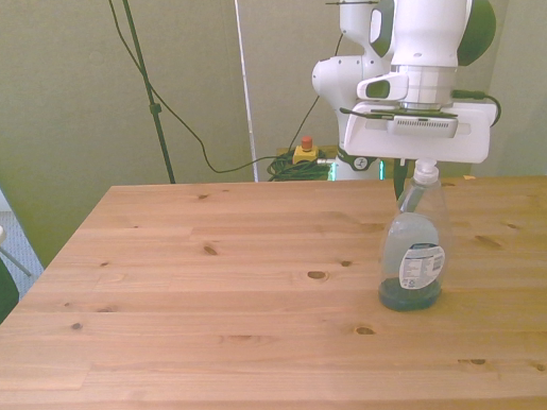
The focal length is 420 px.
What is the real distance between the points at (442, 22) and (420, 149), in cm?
16.1
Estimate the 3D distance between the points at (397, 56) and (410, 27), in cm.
4.0
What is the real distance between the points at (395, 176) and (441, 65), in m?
0.16
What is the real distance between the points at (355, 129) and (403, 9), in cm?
15.9
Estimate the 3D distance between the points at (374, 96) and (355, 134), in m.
0.06
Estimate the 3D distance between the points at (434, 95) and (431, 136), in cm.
6.2
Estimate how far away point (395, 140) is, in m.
0.58
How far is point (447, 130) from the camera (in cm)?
56.8
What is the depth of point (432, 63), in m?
0.52
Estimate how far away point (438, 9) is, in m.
0.49
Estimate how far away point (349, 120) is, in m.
0.58
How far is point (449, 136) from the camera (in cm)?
56.8
